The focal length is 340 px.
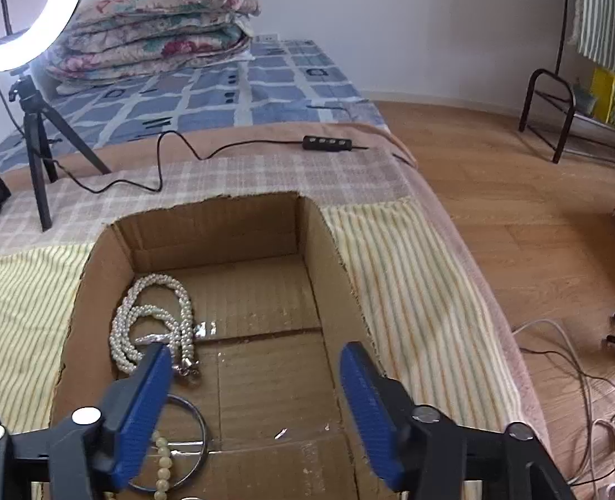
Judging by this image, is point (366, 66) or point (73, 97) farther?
point (366, 66)

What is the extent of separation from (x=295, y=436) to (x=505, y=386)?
0.161 meters

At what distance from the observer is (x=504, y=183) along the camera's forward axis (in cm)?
106.7

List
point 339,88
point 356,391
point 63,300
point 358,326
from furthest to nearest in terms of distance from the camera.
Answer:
point 339,88 → point 63,300 → point 358,326 → point 356,391

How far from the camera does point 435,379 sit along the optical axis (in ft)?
0.723

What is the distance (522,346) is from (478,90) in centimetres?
148.3

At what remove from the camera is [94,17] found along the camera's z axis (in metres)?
0.721

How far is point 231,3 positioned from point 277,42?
501 mm

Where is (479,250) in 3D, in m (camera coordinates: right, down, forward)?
(0.450, -0.003, 0.815)

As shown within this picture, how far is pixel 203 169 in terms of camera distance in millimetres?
422

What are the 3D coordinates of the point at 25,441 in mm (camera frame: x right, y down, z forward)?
(-67, 48, 53)

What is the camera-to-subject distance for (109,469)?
53 millimetres

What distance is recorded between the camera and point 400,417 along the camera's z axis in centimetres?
7.6

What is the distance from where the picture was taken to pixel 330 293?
229mm

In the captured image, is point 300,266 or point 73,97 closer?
point 300,266

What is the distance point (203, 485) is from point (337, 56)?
5.364 feet

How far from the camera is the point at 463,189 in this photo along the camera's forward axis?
1.016 m

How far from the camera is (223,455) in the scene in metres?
0.175

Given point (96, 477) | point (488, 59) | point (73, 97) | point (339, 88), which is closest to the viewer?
point (96, 477)

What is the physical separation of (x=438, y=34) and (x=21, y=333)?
1819mm

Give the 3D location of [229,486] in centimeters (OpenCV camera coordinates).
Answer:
(-4.0, 13.7, 16.1)

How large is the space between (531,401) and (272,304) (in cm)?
23.3

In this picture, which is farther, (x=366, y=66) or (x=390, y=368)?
(x=366, y=66)
